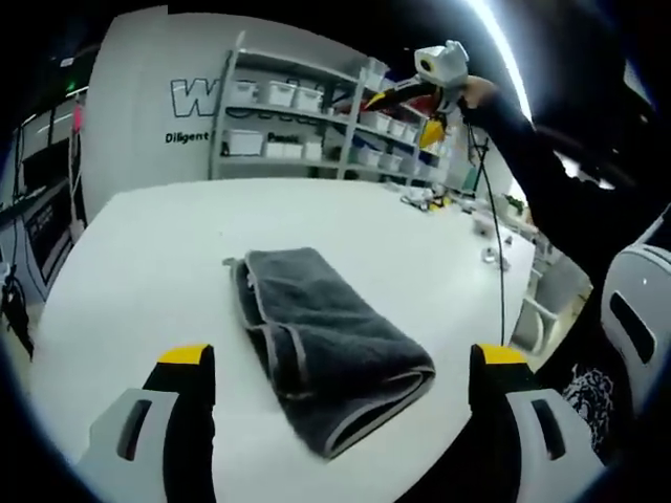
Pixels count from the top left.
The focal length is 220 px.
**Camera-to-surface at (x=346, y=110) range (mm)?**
Maybe 2809mm.

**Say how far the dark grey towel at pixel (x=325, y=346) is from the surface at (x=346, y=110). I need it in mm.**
Just about 3388mm.

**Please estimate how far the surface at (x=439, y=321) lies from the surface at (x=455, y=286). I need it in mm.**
About 161mm.

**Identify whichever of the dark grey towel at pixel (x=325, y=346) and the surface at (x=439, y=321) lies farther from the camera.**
That would be the surface at (x=439, y=321).

